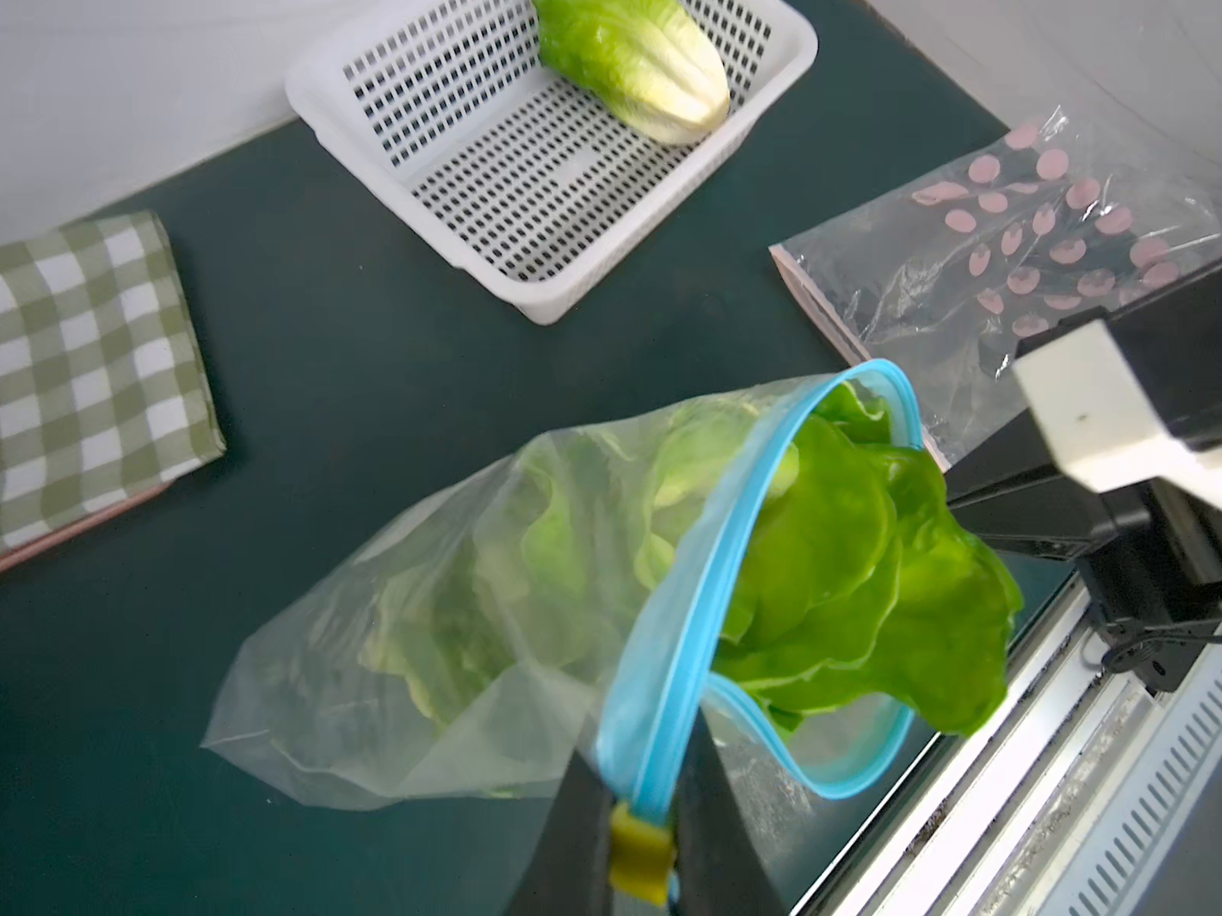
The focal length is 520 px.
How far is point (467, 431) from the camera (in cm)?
40.2
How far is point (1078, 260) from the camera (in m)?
0.473
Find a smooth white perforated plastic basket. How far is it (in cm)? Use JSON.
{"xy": [493, 153], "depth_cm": 48.2}
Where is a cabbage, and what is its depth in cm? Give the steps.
Position in the image: (627, 44)
Edges: (549, 67), (723, 67)
Apparent span = 723 - 549 = 174 px
True span ≈ 15.2 cm
Depth = focal length · true span / apparent span = 520 · 15.2 / 174 = 45.4 cm
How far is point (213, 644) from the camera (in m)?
0.343
